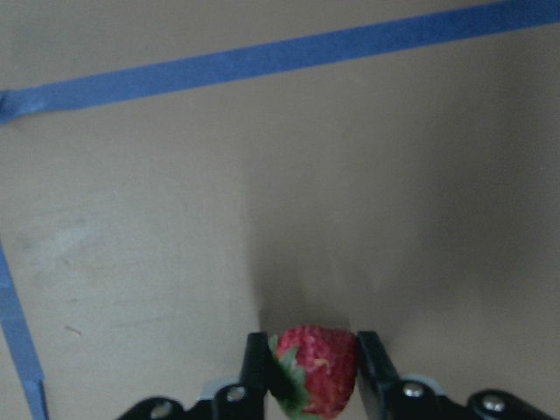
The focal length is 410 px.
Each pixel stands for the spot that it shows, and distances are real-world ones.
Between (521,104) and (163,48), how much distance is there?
0.126m

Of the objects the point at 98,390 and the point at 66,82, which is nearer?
the point at 66,82

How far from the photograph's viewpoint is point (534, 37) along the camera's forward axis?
0.139m

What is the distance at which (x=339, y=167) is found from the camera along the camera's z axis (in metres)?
0.146

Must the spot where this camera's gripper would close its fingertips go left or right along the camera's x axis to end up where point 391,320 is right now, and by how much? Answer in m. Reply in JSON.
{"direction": "right", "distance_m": 0.031}

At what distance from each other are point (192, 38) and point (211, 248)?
0.241 feet

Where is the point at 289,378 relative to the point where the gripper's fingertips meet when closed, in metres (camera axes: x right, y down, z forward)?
(-0.010, -0.005, -0.032)

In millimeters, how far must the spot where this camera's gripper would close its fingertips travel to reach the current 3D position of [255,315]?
29

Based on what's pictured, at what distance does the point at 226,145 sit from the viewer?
14.4 centimetres

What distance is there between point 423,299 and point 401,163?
5.4 centimetres

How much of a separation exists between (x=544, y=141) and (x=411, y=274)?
0.068 m

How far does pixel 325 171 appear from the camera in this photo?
0.146 meters

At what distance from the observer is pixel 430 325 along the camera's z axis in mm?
159

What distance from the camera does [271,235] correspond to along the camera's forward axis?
0.151 meters

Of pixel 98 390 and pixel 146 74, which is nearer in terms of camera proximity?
pixel 146 74

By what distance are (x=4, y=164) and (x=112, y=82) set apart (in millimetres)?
49

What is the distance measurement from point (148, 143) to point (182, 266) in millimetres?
46

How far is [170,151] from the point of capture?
14.4 cm

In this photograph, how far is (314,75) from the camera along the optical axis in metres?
0.140

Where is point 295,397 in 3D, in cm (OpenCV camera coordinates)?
(0.4, 5.8, 12.6)

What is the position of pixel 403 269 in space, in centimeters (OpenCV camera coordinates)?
(4.7, 2.2, 15.4)

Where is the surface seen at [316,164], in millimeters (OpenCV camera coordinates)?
(13, -17, 146)

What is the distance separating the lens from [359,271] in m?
0.154
